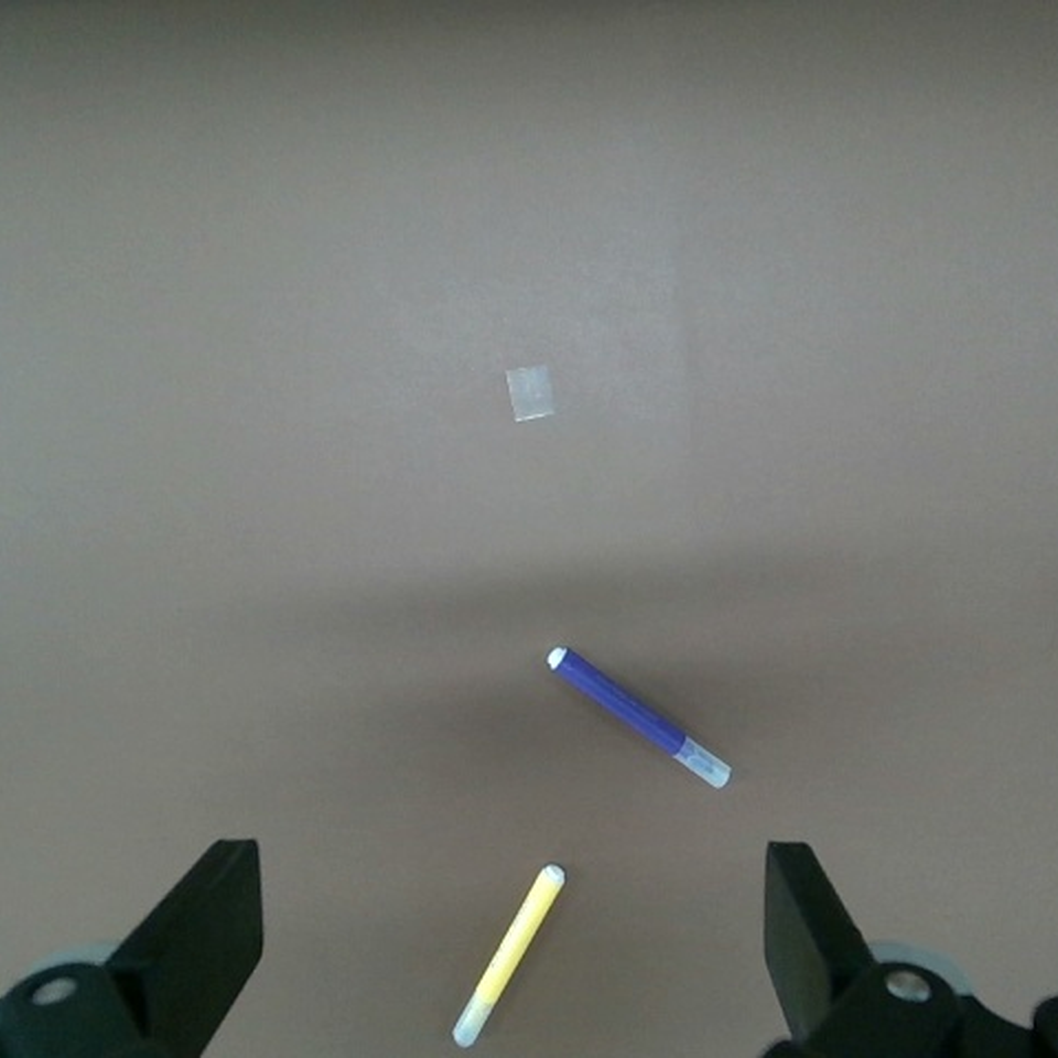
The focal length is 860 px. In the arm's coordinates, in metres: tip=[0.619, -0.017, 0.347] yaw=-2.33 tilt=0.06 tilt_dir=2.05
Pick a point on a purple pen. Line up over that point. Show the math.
Purple pen: at (565, 660)
Going straight down, the gripper lands at: (563, 559)
Gap right in the picture ≈ 0.000 m
Gap up in the picture ≈ -0.061 m
Picture right, in the arm's axes = (cos(yaw), sin(yaw)) = (cos(-2.33), sin(-2.33)) = (-0.688, -0.725)
Picture up, in the arm's axes = (-sin(yaw), cos(yaw)) = (0.725, -0.688)
Move = gap right × picture right + gap up × picture up = 0.000 × (-0.688, -0.725) + (-0.061) × (0.725, -0.688) = (-0.044, 0.042) m
Goal = tip + move = (0.619, -0.017) + (-0.044, 0.042) = (0.575, 0.025) m
Distance to move = √((-0.044)² + 0.042²) = 0.061 m
Lined up to begin with (within 0.02 m)? 0.061 ≥ 0.02, so no
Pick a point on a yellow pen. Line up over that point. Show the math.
Yellow pen: at (545, 891)
Going straight down, the gripper lands at: (563, 559)
Gap right in the picture ≈ -0.016 m
Gap up in the picture ≈ -0.208 m
Picture right, in the arm's axes = (cos(yaw), sin(yaw)) = (cos(-2.33), sin(-2.33)) = (-0.688, -0.725)
Picture up, in the arm's axes = (-sin(yaw), cos(yaw)) = (0.725, -0.688)
Move = gap right × picture right + gap up × picture up = -0.016 × (-0.688, -0.725) + (-0.208) × (0.725, -0.688) = (-0.140, 0.155) m
Goal = tip + move = (0.619, -0.017) + (-0.140, 0.155) = (0.479, 0.138) m
Distance to move = √((-0.140)² + 0.155²) = 0.209 m
Lined up to begin with (within 0.02 m)? 0.209 ≥ 0.02, so no
